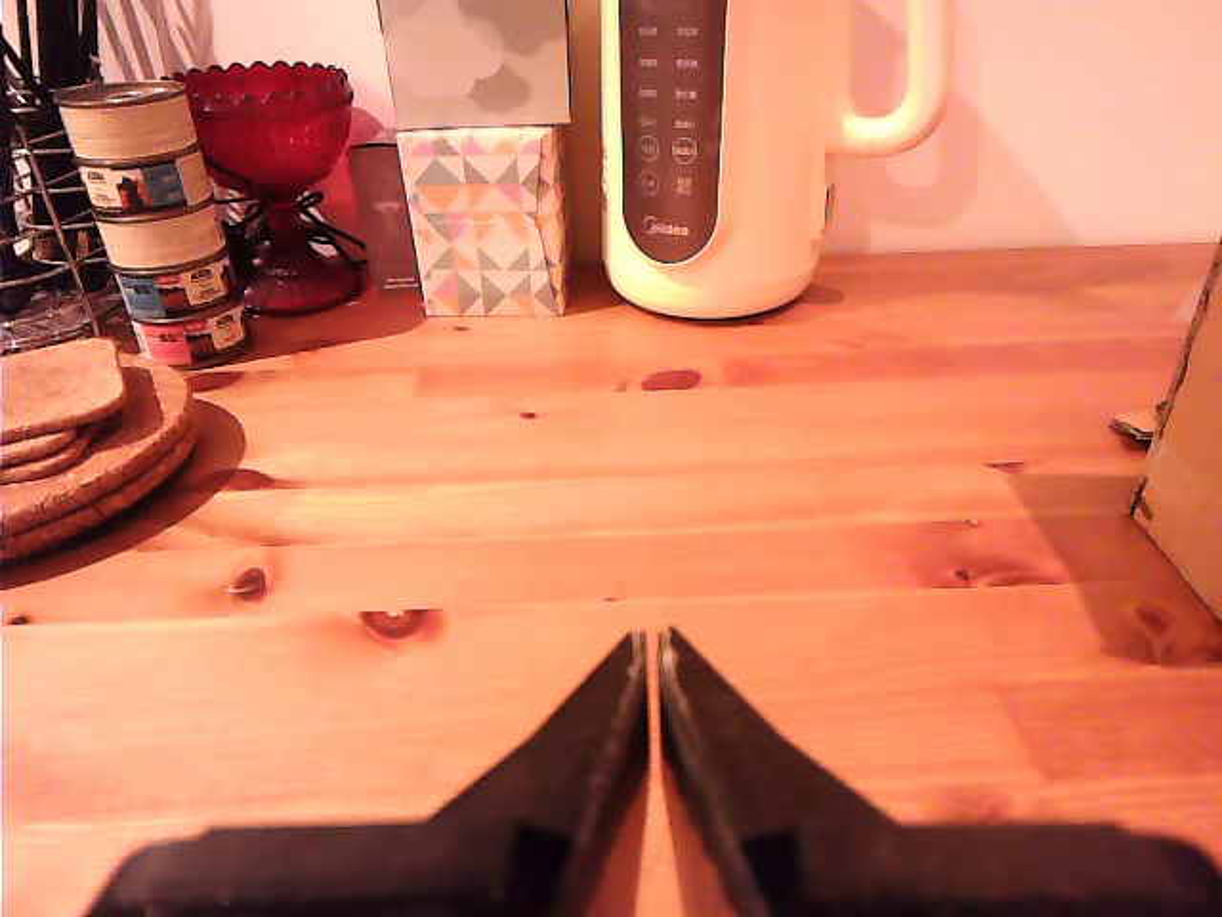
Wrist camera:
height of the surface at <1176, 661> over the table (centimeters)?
0.0 cm.
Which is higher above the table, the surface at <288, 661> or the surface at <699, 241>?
The surface at <699, 241>.
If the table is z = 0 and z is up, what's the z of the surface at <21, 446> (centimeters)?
4.8 cm.
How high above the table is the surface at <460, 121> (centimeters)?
12.2 cm.
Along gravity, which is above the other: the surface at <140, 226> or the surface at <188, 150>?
The surface at <188, 150>.
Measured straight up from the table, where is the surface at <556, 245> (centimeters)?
4.4 cm.
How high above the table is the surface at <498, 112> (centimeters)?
12.6 cm.
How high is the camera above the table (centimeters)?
23.1 cm.
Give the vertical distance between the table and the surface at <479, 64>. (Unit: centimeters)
15.4 cm.
